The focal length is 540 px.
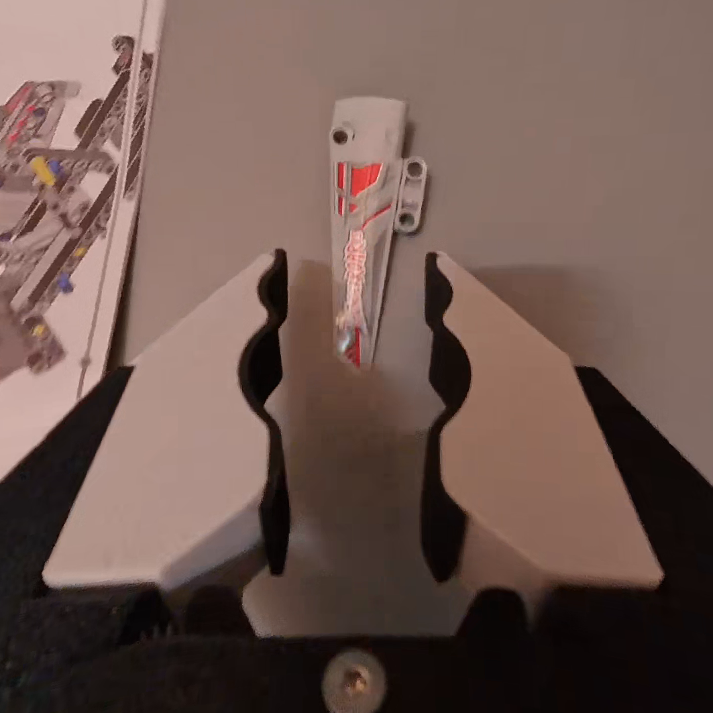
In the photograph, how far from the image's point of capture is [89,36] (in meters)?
0.178

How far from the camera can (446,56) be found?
18.1cm

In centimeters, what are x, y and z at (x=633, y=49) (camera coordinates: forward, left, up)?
(18.3, -9.8, 11.1)

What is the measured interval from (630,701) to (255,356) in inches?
2.85

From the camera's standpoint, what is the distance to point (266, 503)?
73 millimetres

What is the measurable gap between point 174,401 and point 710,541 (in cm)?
7.8

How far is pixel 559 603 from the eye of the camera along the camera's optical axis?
0.214ft

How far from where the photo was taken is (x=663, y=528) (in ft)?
0.230

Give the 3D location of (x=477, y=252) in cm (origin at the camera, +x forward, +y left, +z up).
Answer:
(17.3, -3.9, 3.5)

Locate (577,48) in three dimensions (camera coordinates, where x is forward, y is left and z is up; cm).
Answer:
(18.3, -7.8, 11.1)

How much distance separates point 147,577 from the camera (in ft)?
0.213

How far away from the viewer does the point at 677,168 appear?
179 mm

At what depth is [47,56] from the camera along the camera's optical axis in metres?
0.177

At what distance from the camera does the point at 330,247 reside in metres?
0.172
